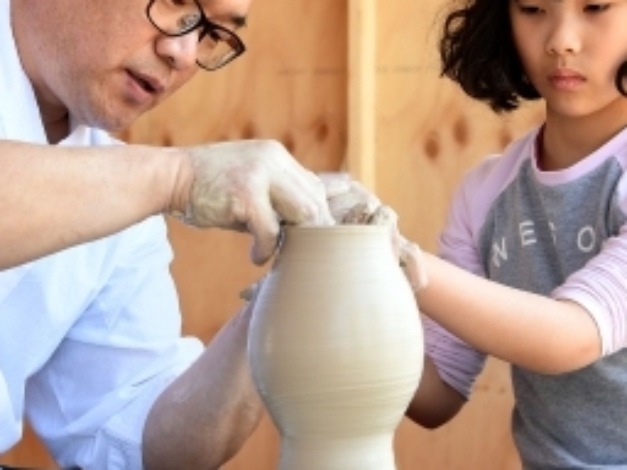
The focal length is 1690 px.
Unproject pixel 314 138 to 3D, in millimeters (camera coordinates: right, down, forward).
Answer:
(3, -237, 4146)

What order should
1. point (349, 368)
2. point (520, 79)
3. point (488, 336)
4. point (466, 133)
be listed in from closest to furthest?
point (349, 368), point (488, 336), point (520, 79), point (466, 133)

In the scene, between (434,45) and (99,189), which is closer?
(99,189)

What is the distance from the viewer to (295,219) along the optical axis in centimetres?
171

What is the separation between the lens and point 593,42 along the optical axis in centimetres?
236

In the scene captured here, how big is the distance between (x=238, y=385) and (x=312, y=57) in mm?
2078

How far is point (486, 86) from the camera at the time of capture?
264 cm

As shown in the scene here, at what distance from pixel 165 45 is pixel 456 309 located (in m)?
0.50

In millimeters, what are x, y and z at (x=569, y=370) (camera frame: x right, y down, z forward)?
(343, 182, 2278)

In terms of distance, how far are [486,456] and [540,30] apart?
5.80 feet

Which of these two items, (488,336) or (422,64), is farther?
(422,64)

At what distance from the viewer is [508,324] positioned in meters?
2.12

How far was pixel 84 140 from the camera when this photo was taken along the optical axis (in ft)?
7.67

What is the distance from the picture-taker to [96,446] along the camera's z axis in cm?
237

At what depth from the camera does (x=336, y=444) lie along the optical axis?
5.25 feet

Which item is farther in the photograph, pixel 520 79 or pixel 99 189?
pixel 520 79

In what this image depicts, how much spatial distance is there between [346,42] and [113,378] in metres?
1.85

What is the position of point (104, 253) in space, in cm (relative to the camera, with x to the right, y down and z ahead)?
(-29, 3, 237)

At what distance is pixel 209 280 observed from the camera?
4.26 metres

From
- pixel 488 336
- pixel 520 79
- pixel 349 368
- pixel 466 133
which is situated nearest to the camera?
pixel 349 368

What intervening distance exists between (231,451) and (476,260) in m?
0.55

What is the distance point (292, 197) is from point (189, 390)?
63 centimetres

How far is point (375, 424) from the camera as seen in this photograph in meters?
1.61
